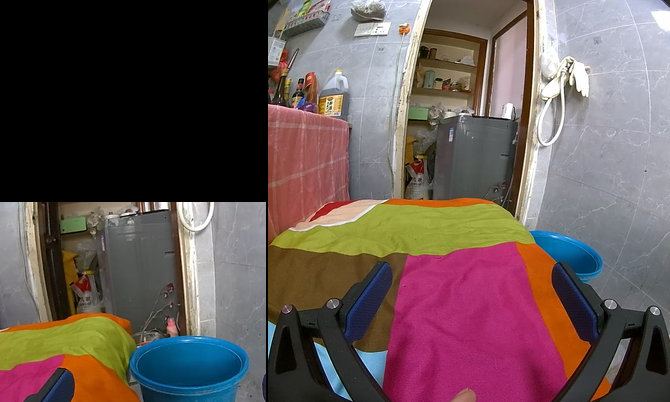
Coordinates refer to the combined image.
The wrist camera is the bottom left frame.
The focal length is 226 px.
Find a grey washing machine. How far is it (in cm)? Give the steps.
Pixel: (138, 261)
Edge pixels: (132, 214), (147, 335)
Apparent span = √((147 - 132)² + (335 - 214)²) = 122 px
Actual span ≈ 73.8 cm
Distance = focal length · actual span / apparent span = 226 · 73.8 / 122 = 136.7 cm
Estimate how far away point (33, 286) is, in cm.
85.0
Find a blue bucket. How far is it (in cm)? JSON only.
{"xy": [189, 401], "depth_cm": 37.7}
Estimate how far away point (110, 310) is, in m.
1.544
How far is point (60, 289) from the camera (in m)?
1.620
